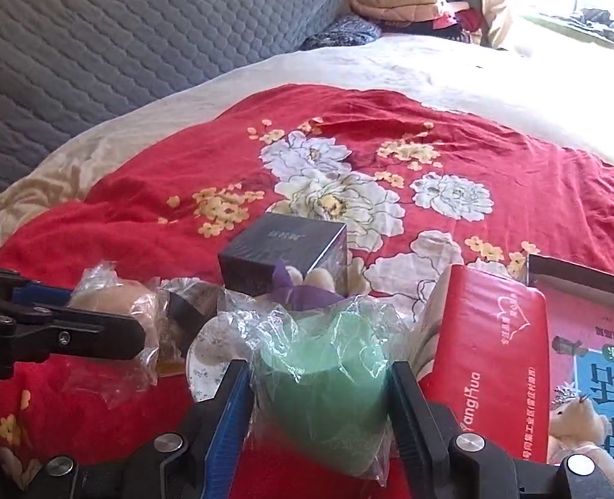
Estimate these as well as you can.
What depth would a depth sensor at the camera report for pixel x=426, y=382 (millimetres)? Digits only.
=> 155
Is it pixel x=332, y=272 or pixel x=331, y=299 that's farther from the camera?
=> pixel x=332, y=272
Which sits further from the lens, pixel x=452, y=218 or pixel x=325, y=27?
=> pixel x=325, y=27
